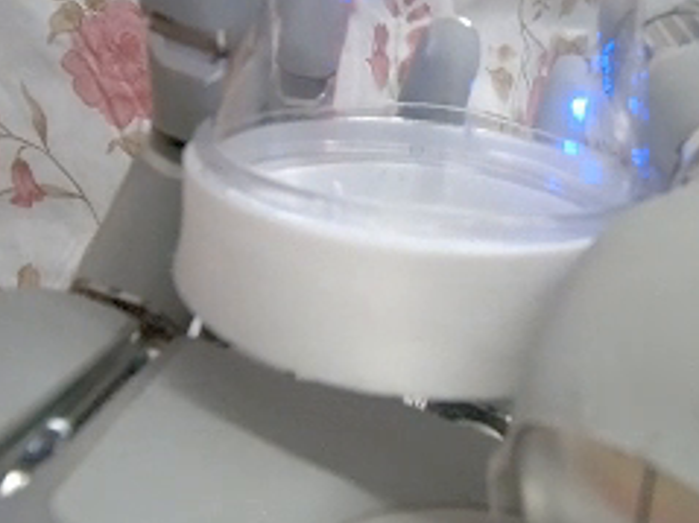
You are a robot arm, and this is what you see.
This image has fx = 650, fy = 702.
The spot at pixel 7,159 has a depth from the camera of 0.459 m.
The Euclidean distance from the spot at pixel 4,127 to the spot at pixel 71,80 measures 0.052 m.
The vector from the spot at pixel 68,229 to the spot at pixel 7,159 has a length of 0.057 m.
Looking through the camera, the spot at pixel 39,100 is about 0.455 m away.
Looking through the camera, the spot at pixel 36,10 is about 0.449 m away.
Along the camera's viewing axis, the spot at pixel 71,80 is 0.454 m out.
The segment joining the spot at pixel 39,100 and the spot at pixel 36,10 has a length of 0.055 m.
